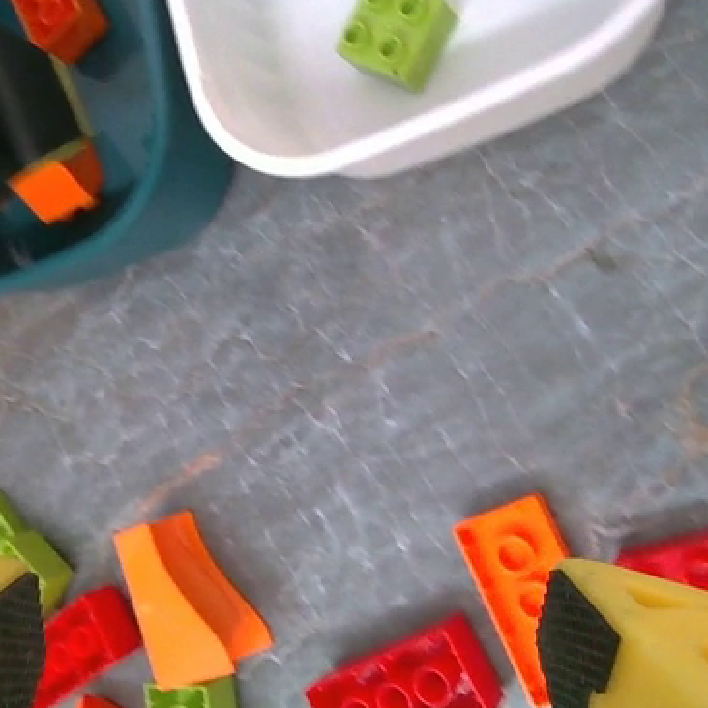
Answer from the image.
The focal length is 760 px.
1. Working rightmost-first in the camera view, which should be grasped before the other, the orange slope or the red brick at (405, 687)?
the red brick
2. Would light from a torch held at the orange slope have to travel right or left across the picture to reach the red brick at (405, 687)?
right
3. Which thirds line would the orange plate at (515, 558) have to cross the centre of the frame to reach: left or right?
left
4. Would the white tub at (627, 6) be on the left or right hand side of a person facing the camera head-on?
left
